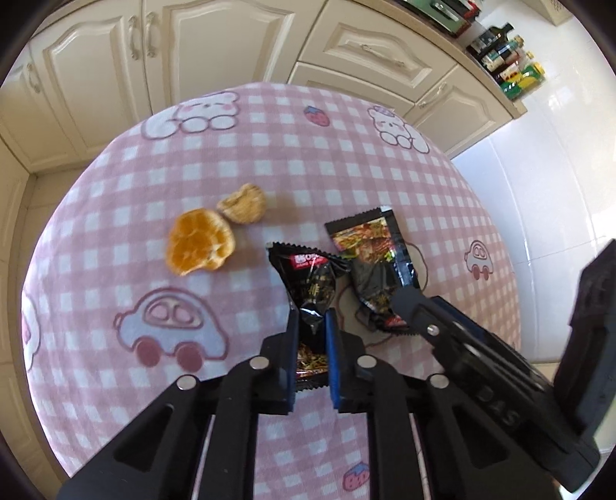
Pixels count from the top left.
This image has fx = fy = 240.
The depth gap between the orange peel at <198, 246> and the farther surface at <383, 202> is 0.064 metres.
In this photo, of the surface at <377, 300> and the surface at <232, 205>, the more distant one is the surface at <377, 300>.
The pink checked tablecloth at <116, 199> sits 0.110 metres from the camera.
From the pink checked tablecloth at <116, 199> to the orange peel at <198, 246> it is 0.070 metres.
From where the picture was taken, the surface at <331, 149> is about 0.176 metres away.
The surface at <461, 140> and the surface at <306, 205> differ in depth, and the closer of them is the surface at <306, 205>.
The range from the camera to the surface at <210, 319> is 0.121 metres.
